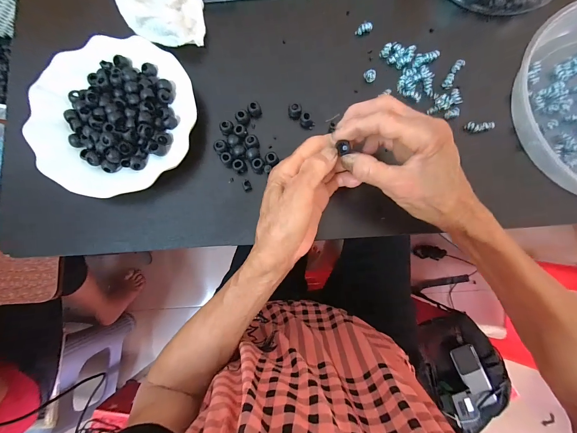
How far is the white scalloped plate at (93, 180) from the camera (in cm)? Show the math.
Edge pixels: (25, 122), (196, 122)
Real span ≈ 18.8 cm
Apparent span = 196 − 25 = 171 px
Focal length ≈ 280 px
Distance from the camera = focal length × real span / apparent span = 280 × 18.8 / 171 = 30.8 cm
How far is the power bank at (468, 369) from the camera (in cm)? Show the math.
Edge pixels: (460, 346), (480, 392)
Real span ≈ 11.1 cm
Apparent span = √((480 − 460)² + (392 − 346)²) = 50 px
Distance from the camera = focal length × real span / apparent span = 280 × 11.1 / 50 = 62.2 cm
